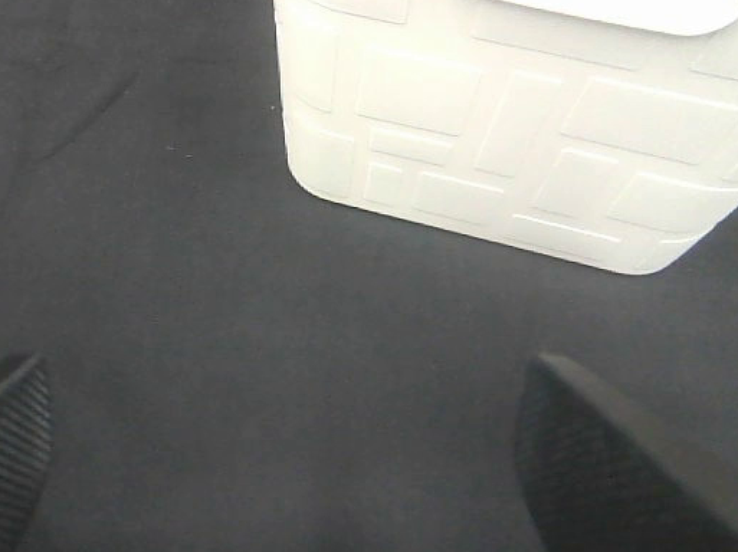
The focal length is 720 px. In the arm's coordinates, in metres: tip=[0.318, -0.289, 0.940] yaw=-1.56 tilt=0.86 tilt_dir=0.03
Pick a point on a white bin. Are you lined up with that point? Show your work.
White bin: at (520, 78)
Where the gripper would land if lowered straight down: (287, 528)
Offset right in the picture ≈ 0.090 m
Offset up in the picture ≈ 0.145 m
Picture right, in the arm's axes = (cos(yaw), sin(yaw)) = (cos(-1.56), sin(-1.56)) = (0.011, -1.000)
Picture up, in the arm's axes = (-sin(yaw), cos(yaw)) = (1.000, 0.011)
Move = offset right × picture right + offset up × picture up = 0.090 × (0.011, -1.000) + 0.145 × (1.000, 0.011) = (0.146, -0.088) m
New position = tip + move = (0.318, -0.289) + (0.146, -0.088) = (0.464, -0.377) m
Distance to move = √(0.146² + (-0.088)²) = 0.170 m
Lined up (within 0.02 m)? 0.170 ≥ 0.02, so no
